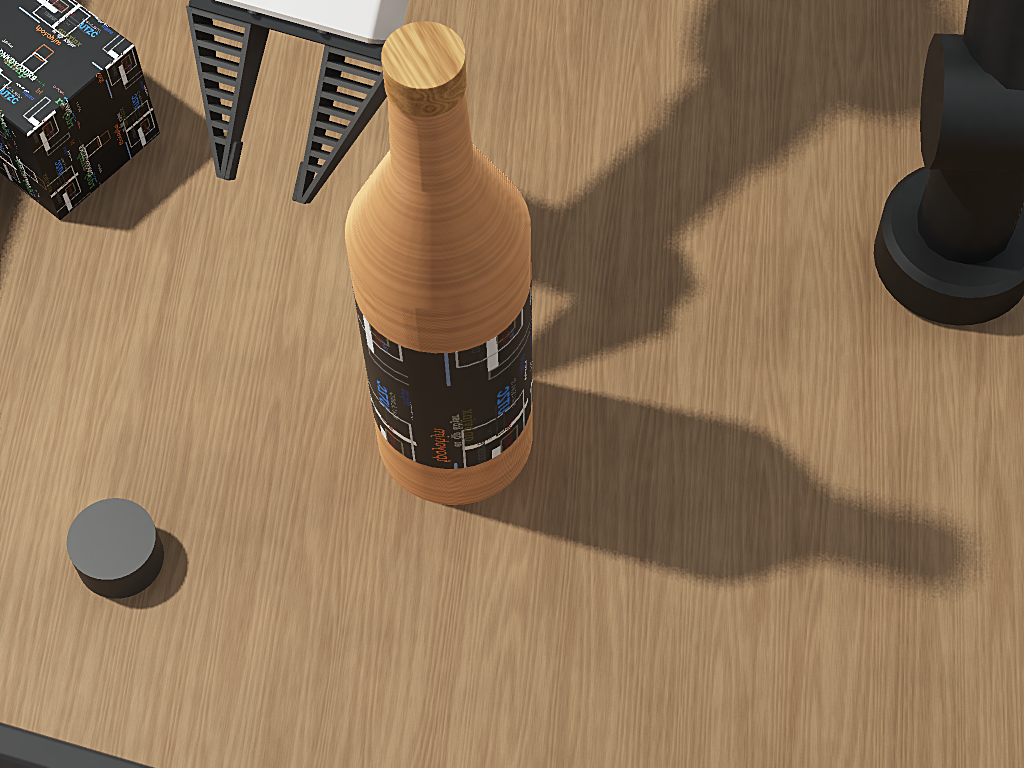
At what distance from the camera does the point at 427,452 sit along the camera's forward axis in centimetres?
91.1

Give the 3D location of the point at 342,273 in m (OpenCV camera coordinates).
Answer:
(-0.087, -0.057, 1.021)

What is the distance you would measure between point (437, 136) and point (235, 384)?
0.974ft

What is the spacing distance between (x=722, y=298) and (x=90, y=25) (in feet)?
1.139

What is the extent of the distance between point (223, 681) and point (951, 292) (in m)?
0.396

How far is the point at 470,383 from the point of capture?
85.3 cm

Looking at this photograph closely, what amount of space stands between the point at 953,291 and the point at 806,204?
0.102 meters

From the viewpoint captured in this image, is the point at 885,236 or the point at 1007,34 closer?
the point at 1007,34

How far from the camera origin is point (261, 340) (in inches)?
39.50

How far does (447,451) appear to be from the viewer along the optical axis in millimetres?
907

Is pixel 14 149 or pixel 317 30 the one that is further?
pixel 14 149

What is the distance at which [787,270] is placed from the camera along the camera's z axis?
101.9 cm

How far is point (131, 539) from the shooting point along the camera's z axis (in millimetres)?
927

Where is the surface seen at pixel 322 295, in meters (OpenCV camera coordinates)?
(-0.097, -0.045, 1.015)

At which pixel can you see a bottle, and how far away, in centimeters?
[442,285], 78.8 centimeters

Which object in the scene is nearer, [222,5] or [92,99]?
[222,5]

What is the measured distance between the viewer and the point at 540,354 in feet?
3.272

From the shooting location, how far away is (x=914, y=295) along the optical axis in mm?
989
